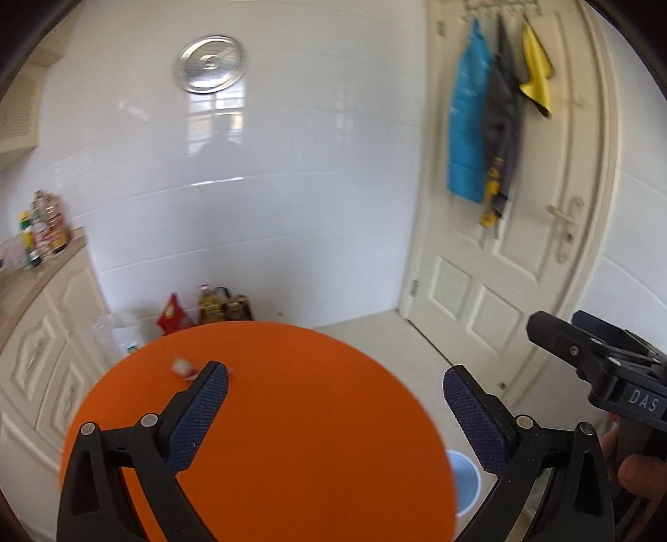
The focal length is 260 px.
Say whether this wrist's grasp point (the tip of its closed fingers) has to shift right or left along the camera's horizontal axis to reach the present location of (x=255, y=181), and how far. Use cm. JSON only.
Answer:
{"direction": "left", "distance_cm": 35.8}

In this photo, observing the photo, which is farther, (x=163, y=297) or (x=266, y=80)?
(x=163, y=297)

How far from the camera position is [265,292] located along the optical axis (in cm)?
139.5

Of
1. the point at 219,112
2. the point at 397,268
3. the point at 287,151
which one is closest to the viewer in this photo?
the point at 219,112

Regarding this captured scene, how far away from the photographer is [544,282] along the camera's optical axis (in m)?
0.85

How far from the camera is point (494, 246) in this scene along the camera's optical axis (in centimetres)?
107.1

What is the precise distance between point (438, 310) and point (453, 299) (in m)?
0.16

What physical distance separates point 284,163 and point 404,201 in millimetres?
749

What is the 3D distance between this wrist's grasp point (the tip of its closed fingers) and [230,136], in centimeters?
114.8

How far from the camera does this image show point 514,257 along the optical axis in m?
0.98

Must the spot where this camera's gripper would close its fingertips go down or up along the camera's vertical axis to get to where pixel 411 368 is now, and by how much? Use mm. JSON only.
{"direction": "down", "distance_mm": 411}

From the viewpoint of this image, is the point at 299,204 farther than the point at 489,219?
Yes

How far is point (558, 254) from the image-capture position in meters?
0.76

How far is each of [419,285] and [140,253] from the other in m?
1.60

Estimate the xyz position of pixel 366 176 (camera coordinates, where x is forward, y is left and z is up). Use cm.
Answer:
(130.0, -16.9, 57.7)

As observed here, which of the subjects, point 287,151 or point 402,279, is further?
point 402,279

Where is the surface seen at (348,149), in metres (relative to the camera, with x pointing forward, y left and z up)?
(1.189, -0.071, 0.678)

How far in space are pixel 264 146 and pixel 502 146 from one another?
102.5 cm

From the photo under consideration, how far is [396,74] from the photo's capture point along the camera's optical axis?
104.5cm

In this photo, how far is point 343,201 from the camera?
1325 millimetres

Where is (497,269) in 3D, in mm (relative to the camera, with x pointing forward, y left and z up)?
(1077, -771, 76)

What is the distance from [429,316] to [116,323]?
1734 mm

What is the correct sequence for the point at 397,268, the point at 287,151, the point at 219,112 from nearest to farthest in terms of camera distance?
1. the point at 219,112
2. the point at 287,151
3. the point at 397,268

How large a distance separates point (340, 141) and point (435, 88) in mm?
682

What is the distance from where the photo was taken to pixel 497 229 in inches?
40.90

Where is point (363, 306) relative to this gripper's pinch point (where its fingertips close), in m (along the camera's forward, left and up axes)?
(1.625, -0.193, -0.103)

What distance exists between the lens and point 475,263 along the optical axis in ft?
3.95
